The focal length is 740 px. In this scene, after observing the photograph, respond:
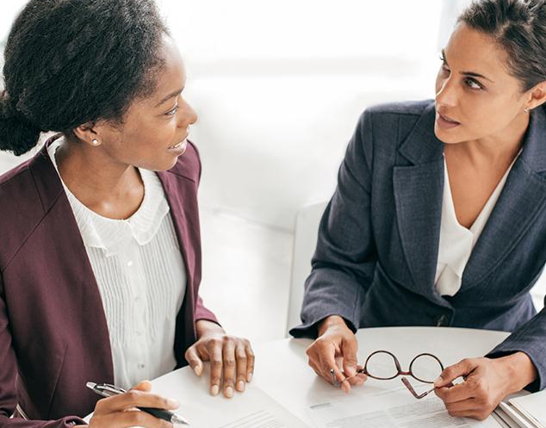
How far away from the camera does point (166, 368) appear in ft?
4.92

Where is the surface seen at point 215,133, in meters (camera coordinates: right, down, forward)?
(-0.30, -0.42, 3.97)

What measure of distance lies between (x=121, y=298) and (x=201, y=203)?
107 inches

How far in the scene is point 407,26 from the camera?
3.20 m

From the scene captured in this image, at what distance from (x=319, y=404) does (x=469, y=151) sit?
2.25ft

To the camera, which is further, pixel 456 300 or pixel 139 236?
pixel 456 300

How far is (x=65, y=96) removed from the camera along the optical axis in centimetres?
114

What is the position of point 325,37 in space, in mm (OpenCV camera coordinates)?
(243, -821, 3511)

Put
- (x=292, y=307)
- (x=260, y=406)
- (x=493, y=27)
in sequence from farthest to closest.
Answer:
(x=292, y=307) > (x=493, y=27) > (x=260, y=406)

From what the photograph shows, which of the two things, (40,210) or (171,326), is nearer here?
(40,210)

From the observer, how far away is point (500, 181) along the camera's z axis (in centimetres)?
155

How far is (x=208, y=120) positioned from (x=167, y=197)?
2.63m

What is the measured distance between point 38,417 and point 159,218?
0.42 metres

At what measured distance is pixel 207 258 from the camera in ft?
11.4

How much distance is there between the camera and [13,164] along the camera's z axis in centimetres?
469

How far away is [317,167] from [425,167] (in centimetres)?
209

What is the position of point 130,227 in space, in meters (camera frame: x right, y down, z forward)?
(-0.26, 0.02, 1.34)

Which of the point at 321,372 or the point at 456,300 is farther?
the point at 456,300

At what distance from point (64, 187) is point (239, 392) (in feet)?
1.46

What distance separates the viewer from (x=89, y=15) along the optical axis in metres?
1.12

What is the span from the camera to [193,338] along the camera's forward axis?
147 centimetres

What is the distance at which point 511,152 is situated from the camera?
1568 millimetres

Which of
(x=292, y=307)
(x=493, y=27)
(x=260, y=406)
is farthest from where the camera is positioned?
(x=292, y=307)
